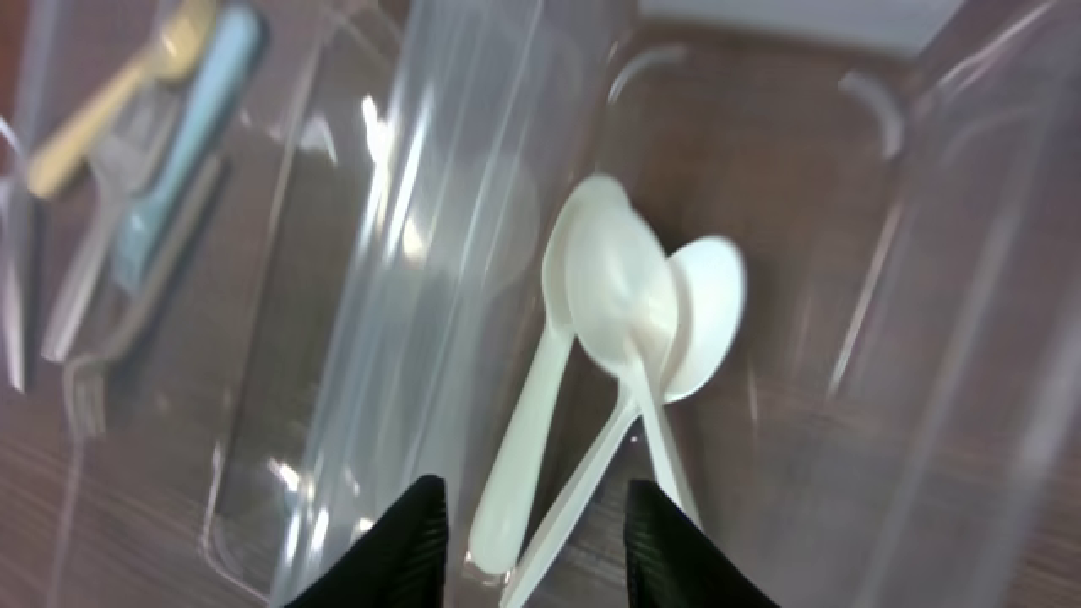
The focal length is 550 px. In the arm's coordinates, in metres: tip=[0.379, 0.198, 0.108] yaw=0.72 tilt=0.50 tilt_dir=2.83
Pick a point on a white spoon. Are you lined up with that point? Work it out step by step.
White spoon: at (706, 262)
Where the gripper would land: (618, 394)
Error right in the image ~ 0.031 m
Error up in the image ~ 0.049 m
Image right, in the arm's axes = (cos(yaw), sin(yaw)) = (cos(0.72), sin(0.72)) = (0.752, 0.659)
Image up, in the arm's axes = (-sin(yaw), cos(yaw)) = (-0.659, 0.752)
Move = error right * image right + error up * image up = 0.031 * (0.752, 0.659) + 0.049 * (-0.659, 0.752) = (-0.009, 0.057) m
Target = tip + move = (0.379, 0.198) + (-0.009, 0.057) = (0.370, 0.255) m
Distance to move = sqrt((-0.009)**2 + 0.057**2) = 0.058 m
Lined up (within 0.02 m)? 0.058 >= 0.02, so no
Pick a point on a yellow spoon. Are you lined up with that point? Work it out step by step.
Yellow spoon: at (166, 59)
Where the gripper would land: (618, 394)
Error right in the image ~ -0.230 m
Error up in the image ~ 0.154 m
Image right, in the arm's axes = (cos(yaw), sin(yaw)) = (cos(0.72), sin(0.72)) = (0.752, 0.659)
Image up, in the arm's axes = (-sin(yaw), cos(yaw)) = (-0.659, 0.752)
Move = error right * image right + error up * image up = -0.230 * (0.752, 0.659) + 0.154 * (-0.659, 0.752) = (-0.274, -0.036) m
Target = tip + move = (0.379, 0.198) + (-0.274, -0.036) = (0.105, 0.162) m
Distance to move = sqrt((-0.274)**2 + (-0.036)**2) = 0.276 m
Lined up (within 0.02 m)? 0.276 >= 0.02, so no
